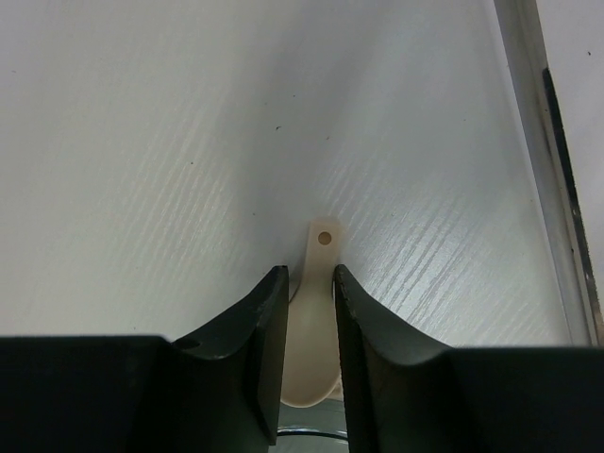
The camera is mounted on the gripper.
If you measured straight from point column 359, row 395 to point column 442, row 247 with a ruler, what would you get? -> 3.3 inches.
What depth would a depth sensor at the camera report for point column 359, row 395? -> 3.0 inches.
Please compute the straight-line distance between point column 383, row 132 and point column 66, row 307. -> 5.9 inches.
Point column 539, row 198 is how far from point column 313, row 307? -> 3.8 inches.
How far away does point column 457, row 212 sit from the point where this was shot? -> 5.5 inches.
Tell me how far into the scene point column 442, row 247 sits, measured from the camera. -> 5.7 inches.
Estimate depth: point column 313, row 307. -> 5.8 inches.
For this image, determine the depth of point column 66, row 307. -> 6.1 inches.
